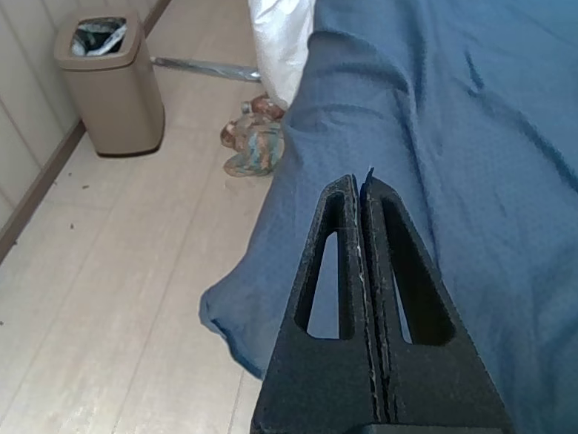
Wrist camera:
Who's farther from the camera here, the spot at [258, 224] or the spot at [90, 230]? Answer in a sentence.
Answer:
It's the spot at [90, 230].
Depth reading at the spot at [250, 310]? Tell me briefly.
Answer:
Around 43.8cm.
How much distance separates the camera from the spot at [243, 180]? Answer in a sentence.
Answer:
It's roughly 115.1cm from the lens.
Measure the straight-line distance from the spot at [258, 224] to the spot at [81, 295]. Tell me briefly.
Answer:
68.0cm or so.
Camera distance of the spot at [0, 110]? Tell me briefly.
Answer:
Somewhere near 97.9cm.
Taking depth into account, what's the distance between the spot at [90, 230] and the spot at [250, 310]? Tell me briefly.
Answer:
Around 74.8cm, point to point.
